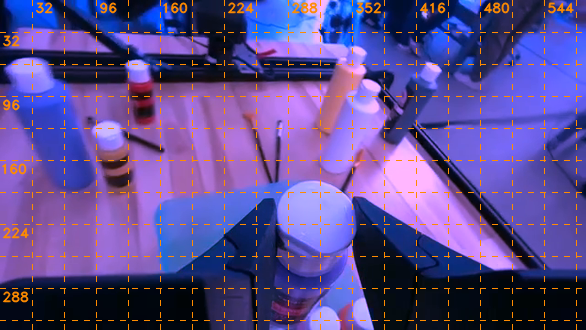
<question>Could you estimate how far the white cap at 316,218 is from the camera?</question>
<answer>9.5 centimetres</answer>
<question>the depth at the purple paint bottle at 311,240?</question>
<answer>9.1 centimetres</answer>
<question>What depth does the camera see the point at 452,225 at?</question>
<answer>48.9 centimetres</answer>
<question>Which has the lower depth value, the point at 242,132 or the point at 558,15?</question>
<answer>the point at 242,132</answer>
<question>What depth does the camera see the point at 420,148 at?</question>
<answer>61.9 centimetres</answer>
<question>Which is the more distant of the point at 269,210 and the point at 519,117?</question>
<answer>the point at 519,117</answer>
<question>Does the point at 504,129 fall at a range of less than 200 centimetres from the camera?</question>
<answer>no</answer>
